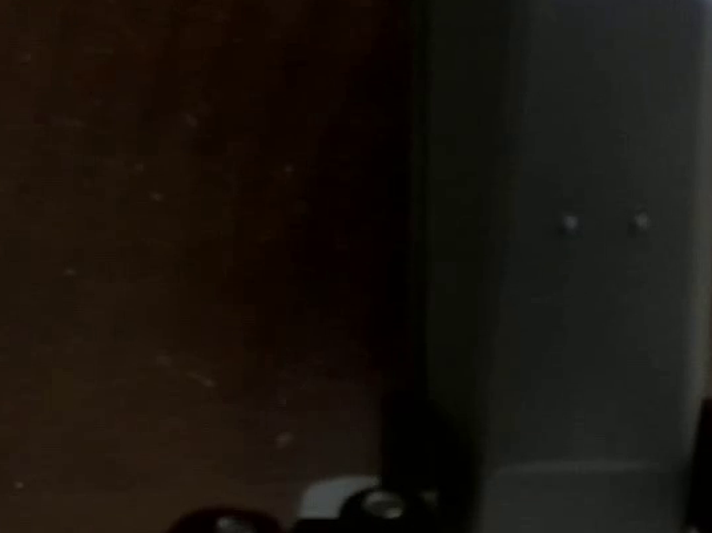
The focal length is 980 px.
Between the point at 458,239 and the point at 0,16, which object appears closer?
the point at 458,239

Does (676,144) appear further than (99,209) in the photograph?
No

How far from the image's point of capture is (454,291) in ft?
0.469

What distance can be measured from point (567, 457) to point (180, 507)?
0.281 feet

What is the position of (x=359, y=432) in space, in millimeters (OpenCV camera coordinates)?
(1, 33, 194)

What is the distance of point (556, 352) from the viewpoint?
14.0 cm

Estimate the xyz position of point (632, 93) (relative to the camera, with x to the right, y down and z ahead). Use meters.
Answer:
(0.036, -0.023, 0.129)

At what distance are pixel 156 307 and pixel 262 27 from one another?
0.180 ft

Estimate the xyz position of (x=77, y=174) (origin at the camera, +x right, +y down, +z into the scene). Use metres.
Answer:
(-0.050, -0.016, 0.179)

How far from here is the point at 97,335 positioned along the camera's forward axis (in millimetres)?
185

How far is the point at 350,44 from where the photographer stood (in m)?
0.178

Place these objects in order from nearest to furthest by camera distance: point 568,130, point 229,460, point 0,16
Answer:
point 568,130 < point 0,16 < point 229,460

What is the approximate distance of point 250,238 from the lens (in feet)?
0.604

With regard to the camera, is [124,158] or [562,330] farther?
[124,158]

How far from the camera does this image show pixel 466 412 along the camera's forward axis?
0.145m

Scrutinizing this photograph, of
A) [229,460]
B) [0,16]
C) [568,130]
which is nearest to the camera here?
[568,130]

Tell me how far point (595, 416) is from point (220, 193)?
8.0 centimetres

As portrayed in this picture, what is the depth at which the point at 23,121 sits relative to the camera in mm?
176

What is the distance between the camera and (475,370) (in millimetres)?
142

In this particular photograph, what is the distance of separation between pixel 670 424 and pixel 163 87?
0.104 m

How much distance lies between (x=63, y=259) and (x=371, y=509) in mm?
88

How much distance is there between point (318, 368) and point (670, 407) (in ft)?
0.235

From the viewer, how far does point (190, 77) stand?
177 mm
